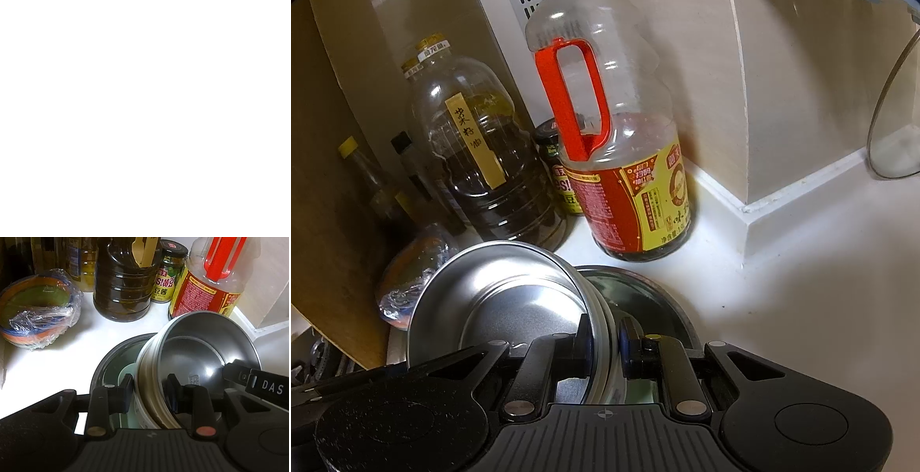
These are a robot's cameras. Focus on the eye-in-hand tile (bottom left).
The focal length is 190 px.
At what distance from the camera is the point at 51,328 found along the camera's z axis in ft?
0.734

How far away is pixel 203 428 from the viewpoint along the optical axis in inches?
2.55

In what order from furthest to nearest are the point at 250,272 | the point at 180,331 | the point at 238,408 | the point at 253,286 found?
1. the point at 253,286
2. the point at 250,272
3. the point at 180,331
4. the point at 238,408

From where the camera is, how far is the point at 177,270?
0.324 m

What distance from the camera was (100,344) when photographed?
302 mm

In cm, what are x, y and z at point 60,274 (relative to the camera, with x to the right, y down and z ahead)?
(-14.4, -13.2, 27.5)

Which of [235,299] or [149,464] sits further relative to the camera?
[235,299]

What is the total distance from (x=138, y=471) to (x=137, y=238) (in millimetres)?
263

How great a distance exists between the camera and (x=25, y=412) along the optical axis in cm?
6.7

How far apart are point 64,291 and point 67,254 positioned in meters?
0.108

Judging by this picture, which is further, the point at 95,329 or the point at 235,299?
the point at 95,329

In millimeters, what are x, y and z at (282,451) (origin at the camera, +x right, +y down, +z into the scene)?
(44, 34, 43)

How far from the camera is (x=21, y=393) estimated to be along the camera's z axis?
22.3cm

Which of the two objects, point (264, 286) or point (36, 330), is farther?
point (264, 286)

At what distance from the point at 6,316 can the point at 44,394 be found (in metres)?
0.126

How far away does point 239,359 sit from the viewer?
0.173m

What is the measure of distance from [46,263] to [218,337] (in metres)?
0.364

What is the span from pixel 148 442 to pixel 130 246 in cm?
25.7

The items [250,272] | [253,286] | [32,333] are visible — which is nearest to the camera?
[32,333]

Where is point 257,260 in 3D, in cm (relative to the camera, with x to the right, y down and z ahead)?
(20.6, -16.5, 26.3)

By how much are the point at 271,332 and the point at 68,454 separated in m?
0.413

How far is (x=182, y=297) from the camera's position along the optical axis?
297mm

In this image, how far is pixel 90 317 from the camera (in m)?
0.330
